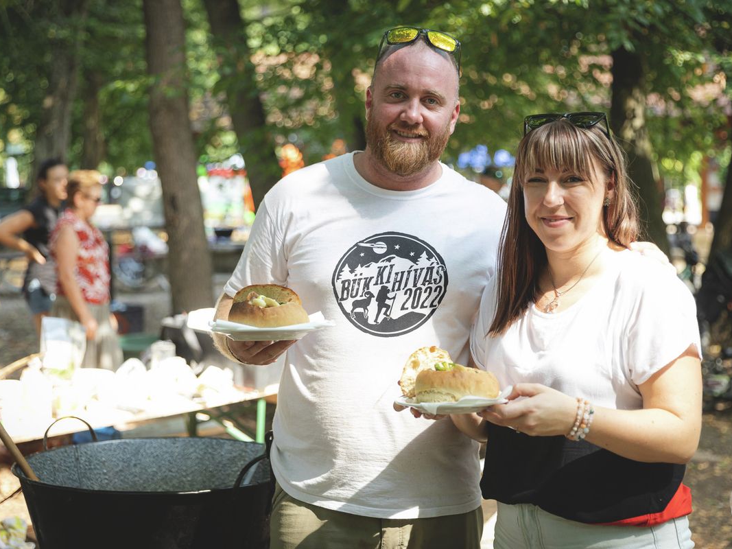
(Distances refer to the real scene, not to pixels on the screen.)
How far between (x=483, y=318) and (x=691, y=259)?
803 centimetres

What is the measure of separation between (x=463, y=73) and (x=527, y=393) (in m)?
6.51

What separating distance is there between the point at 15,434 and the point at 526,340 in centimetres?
281

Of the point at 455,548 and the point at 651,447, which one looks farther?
the point at 455,548

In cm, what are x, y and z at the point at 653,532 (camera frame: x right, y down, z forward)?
(70, 63, 201)

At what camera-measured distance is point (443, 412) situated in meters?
1.96

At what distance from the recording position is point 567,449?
2.06m

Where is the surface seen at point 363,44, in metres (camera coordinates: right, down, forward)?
(-0.02, -1.86, 6.69)

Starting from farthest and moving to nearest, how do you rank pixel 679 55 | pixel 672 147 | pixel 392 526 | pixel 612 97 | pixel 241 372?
pixel 672 147 > pixel 612 97 > pixel 679 55 > pixel 241 372 > pixel 392 526

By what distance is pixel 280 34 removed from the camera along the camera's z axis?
7.45 meters

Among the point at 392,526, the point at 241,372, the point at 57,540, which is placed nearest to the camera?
the point at 392,526

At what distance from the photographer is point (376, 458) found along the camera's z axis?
2414 mm

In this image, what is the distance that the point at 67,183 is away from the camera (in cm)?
665

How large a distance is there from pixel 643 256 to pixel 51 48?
15.3 meters

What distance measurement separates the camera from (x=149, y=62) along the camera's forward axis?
26.5 feet

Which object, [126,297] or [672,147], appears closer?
[672,147]

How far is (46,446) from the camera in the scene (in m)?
3.44

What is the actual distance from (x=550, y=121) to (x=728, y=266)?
260 inches

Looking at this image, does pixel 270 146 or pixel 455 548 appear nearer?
pixel 455 548

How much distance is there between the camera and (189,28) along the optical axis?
1506 cm

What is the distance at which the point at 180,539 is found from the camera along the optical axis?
297 centimetres

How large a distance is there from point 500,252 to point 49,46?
15.4m

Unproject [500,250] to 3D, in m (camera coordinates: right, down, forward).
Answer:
(0.39, -0.07, 2.38)
